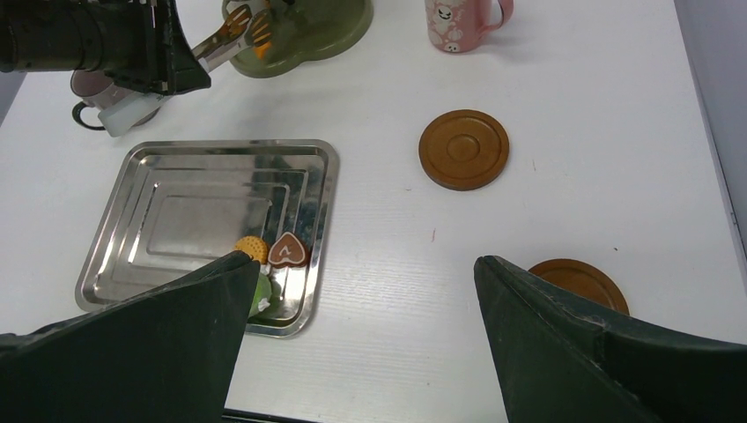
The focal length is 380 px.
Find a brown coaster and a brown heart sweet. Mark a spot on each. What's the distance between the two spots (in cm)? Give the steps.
Brown coaster: at (465, 137), depth ≈ 47.4 cm
Brown heart sweet: at (289, 255), depth ≈ 46.6 cm
Gap in the image plane ≈ 26.2 cm
Depth gap = 47.4 - 46.6 = 0.8 cm
Straight-line distance = √(gap in the image plane² + depth gap²) = √(26.2² + 0.8²) = 26.2 cm
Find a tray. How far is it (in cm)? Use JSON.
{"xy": [209, 193], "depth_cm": 53.7}
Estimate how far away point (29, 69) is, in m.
0.303
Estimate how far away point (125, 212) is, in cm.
55.7
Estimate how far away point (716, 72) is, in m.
0.446
